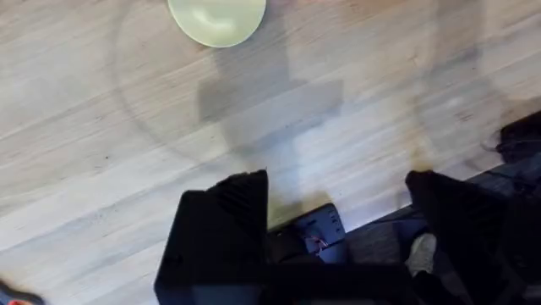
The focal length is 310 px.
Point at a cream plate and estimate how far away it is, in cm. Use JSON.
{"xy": [217, 19], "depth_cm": 37.6}
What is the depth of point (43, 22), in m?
0.352
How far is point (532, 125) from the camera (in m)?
0.494
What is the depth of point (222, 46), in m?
0.383
